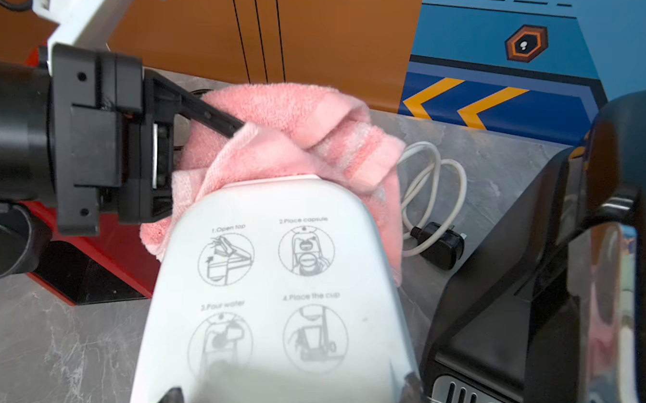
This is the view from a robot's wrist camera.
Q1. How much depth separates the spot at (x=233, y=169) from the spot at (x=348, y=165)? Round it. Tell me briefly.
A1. Just about 3 centimetres.

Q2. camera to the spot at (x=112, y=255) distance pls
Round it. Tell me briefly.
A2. Somewhere near 30 centimetres.

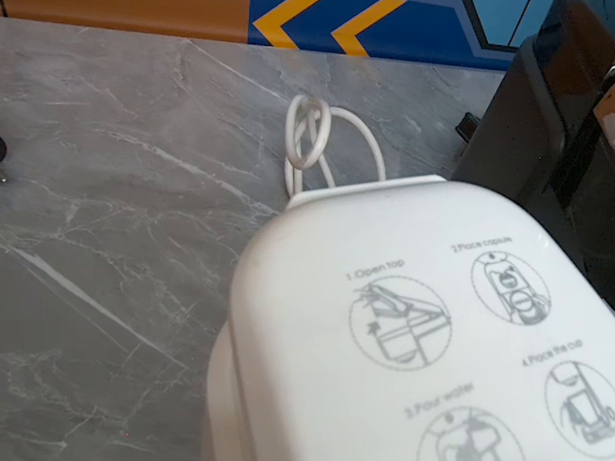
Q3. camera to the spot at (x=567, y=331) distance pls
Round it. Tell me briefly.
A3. Somewhere near 11 centimetres.

